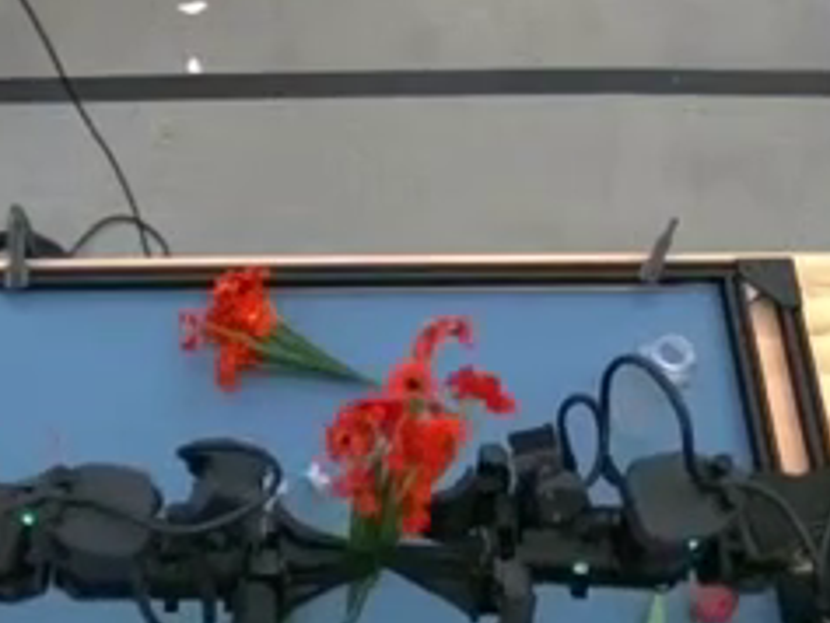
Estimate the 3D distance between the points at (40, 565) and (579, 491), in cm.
34.6
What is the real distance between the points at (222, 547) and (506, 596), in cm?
18.7
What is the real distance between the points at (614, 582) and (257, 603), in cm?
24.5
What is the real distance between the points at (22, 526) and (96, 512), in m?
0.094
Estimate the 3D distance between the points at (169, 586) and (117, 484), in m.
0.099
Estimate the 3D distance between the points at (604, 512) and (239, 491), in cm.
24.7
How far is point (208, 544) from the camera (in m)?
0.734
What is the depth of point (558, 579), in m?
0.756
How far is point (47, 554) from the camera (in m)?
0.719
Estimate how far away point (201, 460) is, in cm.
76.7
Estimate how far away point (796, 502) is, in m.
0.740
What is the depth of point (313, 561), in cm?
76.1
